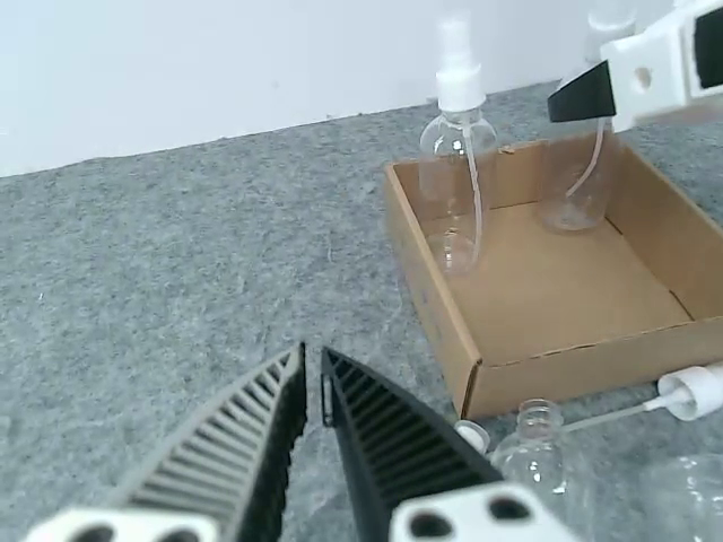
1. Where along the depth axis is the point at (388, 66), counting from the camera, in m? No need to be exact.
0.58m.
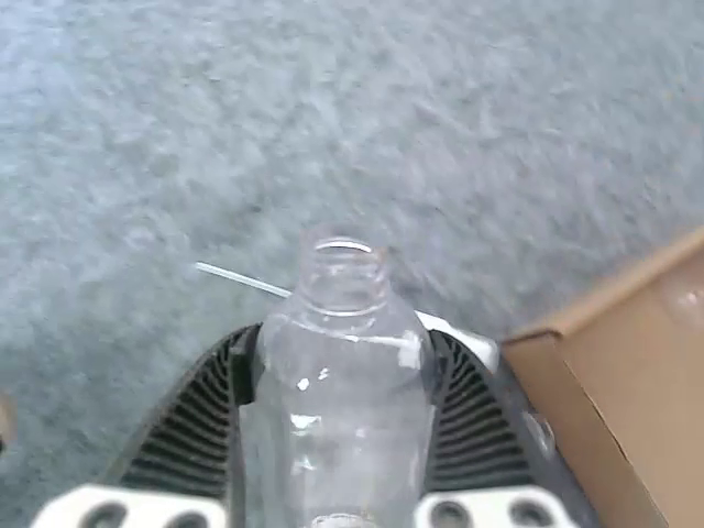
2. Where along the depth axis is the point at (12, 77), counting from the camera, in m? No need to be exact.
0.25m.
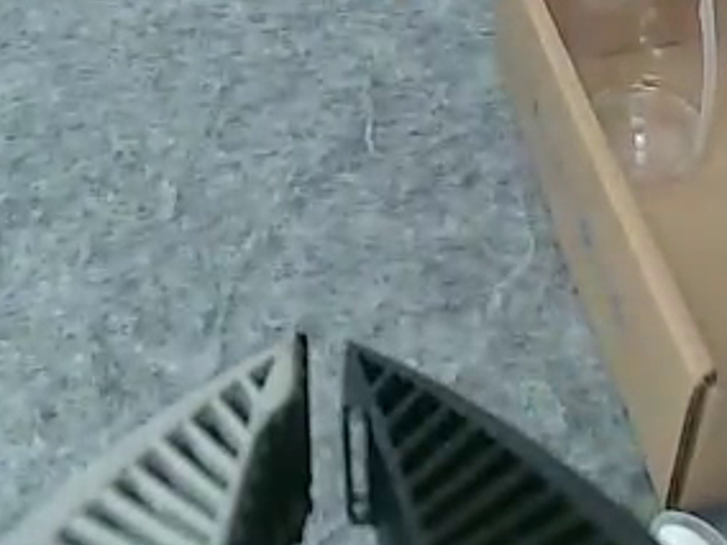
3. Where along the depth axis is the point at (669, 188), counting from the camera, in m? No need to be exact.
0.30m.
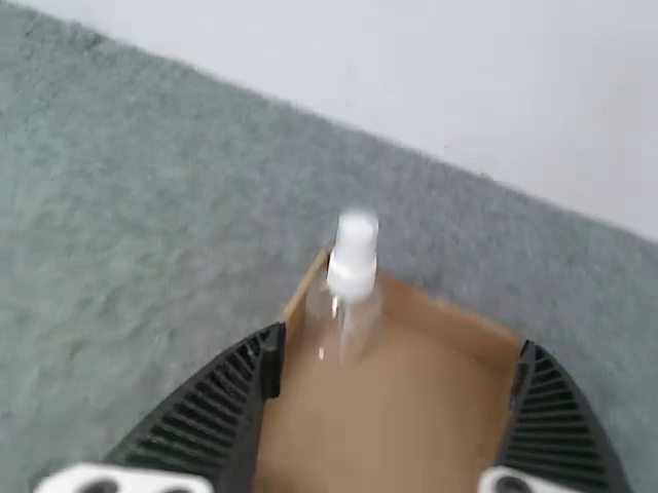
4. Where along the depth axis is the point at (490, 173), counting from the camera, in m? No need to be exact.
0.56m.
